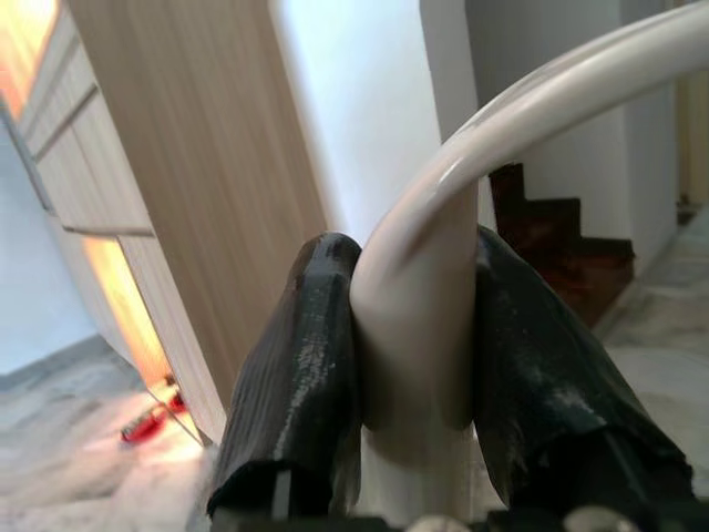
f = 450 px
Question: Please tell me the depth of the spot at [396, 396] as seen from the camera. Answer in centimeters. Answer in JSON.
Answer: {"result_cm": 7.0}

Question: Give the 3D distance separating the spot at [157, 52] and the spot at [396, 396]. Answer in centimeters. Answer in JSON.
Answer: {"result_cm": 104.2}

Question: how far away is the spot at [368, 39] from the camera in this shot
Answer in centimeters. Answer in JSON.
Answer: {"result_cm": 89.0}

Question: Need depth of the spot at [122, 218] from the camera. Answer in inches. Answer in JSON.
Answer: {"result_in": 43.6}

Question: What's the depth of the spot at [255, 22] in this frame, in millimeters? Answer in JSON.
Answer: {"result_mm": 1043}

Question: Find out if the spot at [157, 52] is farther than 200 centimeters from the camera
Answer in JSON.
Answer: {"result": false}

